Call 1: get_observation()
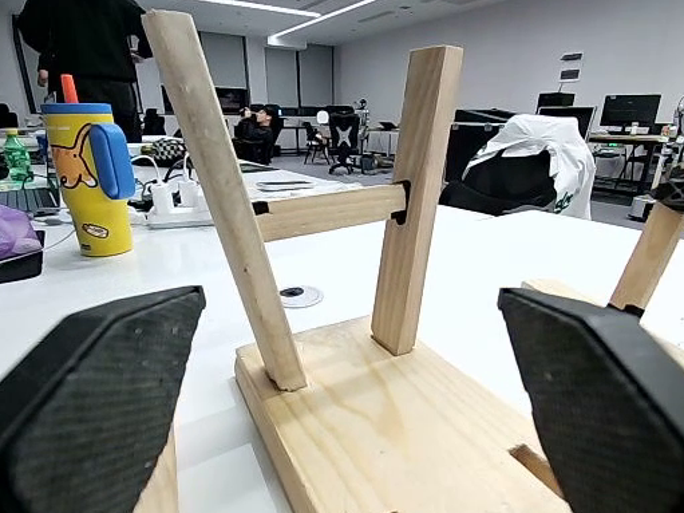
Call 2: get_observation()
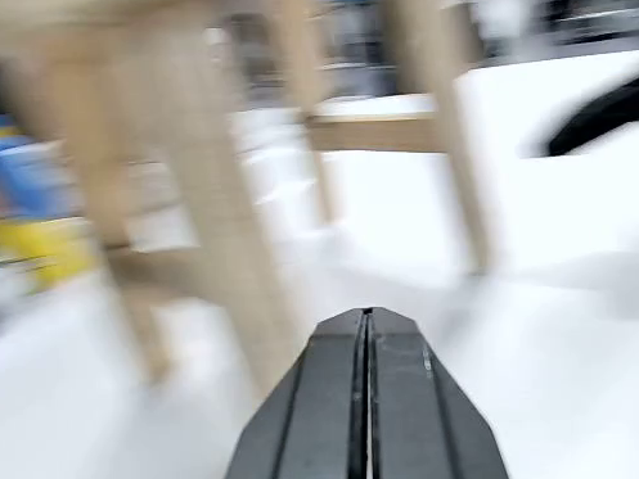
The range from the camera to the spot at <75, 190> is 24.3 cm.
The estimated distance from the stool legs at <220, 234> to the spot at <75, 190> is 13.2 cm.
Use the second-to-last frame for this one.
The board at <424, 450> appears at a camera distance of 20.6 cm.
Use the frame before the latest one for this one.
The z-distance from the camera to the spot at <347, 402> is 24.3 cm.
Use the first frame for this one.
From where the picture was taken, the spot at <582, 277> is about 50.4 cm away.
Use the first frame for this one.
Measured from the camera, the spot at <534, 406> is 8.1 cm away.
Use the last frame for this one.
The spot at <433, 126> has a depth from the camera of 25.6 cm.
